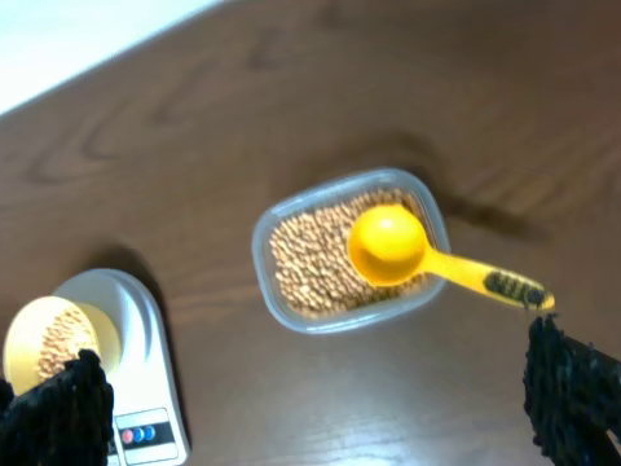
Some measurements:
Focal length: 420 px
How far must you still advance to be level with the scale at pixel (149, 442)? About 24cm
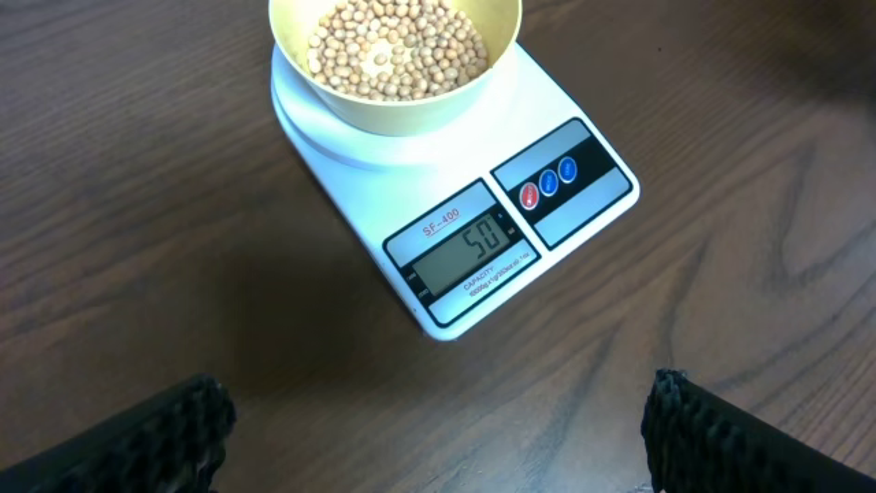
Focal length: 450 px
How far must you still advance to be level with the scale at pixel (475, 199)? About 16cm
